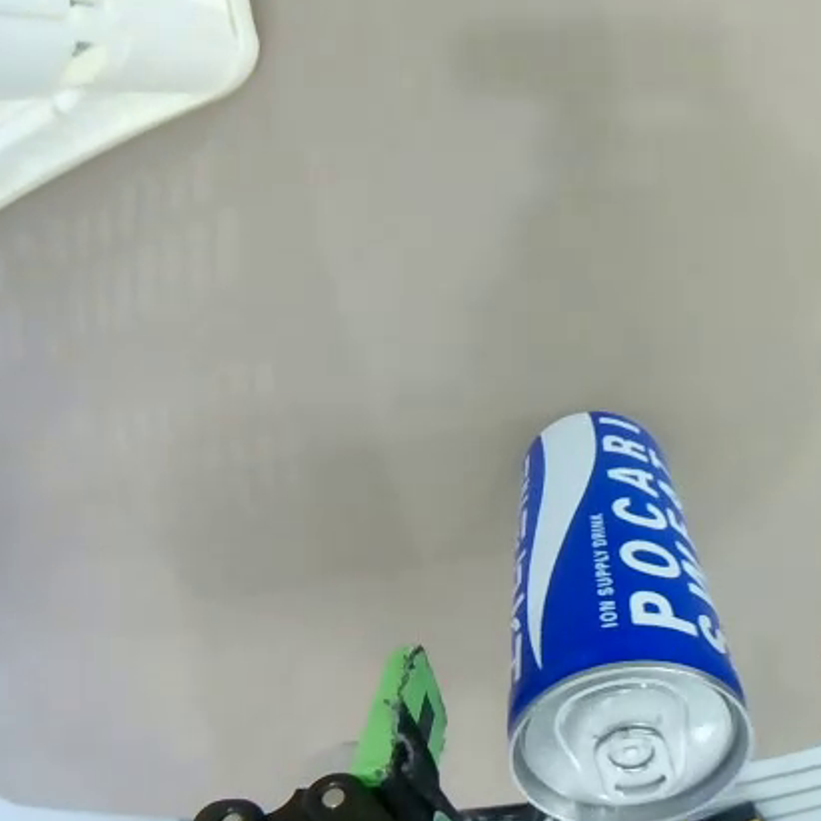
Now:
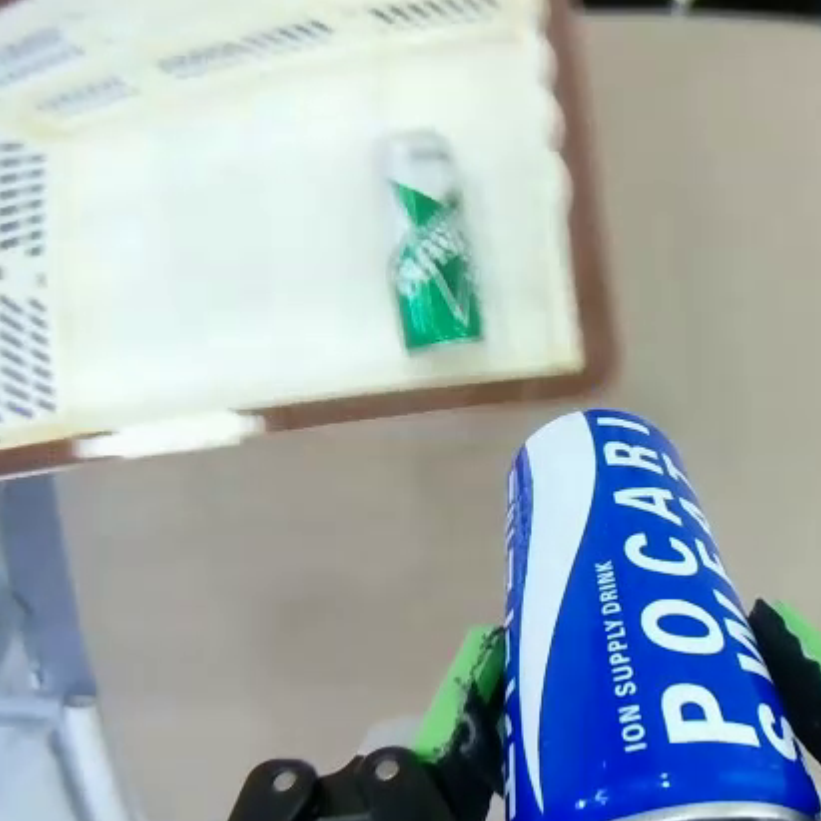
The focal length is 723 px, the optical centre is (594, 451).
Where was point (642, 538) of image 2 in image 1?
moved
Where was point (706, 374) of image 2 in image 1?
[546, 15]
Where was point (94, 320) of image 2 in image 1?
out of view
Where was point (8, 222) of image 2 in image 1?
out of view
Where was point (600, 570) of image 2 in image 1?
moved
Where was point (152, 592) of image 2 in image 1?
out of view
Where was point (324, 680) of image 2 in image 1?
[62, 630]
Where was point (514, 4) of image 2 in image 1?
out of view
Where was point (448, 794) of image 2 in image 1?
on the gripper
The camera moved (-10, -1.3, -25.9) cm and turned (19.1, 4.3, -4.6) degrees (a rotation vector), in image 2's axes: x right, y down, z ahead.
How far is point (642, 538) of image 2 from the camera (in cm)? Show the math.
In image 1: it moved, so can't triangulate
Depth ≈ 14.1 cm
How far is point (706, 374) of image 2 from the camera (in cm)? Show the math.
In image 1: (546, 15)
Lens distortion: too large to triangulate
Depth ≈ 48.9 cm
